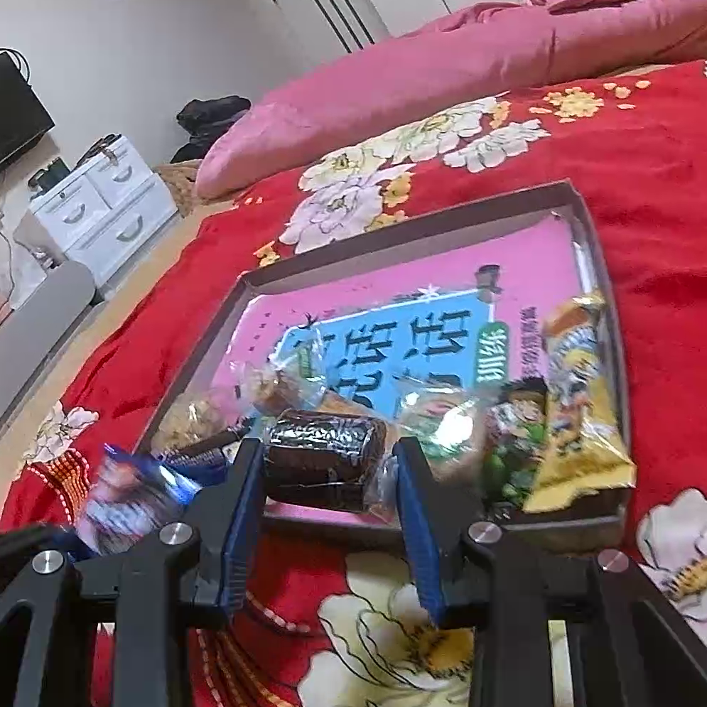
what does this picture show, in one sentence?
a two-fingered gripper holds a dark wrapped snack above an open box of packaged snacks on a red flowery bed.

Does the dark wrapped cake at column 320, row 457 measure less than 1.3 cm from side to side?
no

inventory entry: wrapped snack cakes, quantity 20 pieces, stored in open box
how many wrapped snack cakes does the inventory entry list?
20 pieces

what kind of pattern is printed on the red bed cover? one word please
floral

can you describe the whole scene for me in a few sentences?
a black gripper is holding a dark brown wrapped snack over a shallow open box on a bed with a red floral cover. the box holds several other packaged snacks and something flat in pink and blue with chinese writing on it. behind it there's a rolled-up pink blanket, and a small white drawer unit stands off to the left.

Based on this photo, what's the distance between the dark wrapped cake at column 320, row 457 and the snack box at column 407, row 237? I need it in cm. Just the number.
25.4

